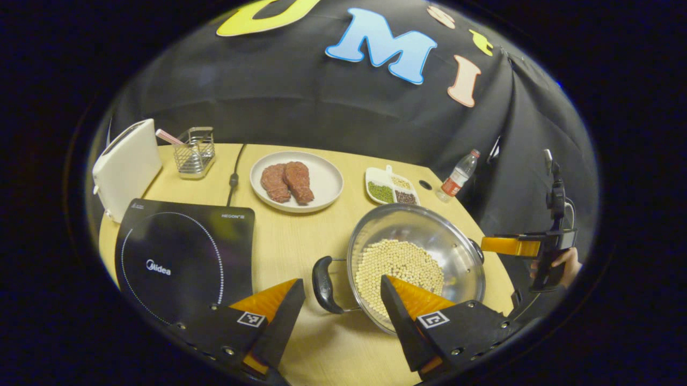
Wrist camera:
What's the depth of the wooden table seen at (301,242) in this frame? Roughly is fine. 27cm.
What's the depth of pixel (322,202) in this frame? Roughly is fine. 35cm.
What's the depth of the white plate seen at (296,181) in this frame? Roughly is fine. 34cm.
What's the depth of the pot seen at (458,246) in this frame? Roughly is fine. 28cm.
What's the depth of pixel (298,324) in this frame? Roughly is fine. 16cm.
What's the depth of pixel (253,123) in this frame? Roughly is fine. 43cm.
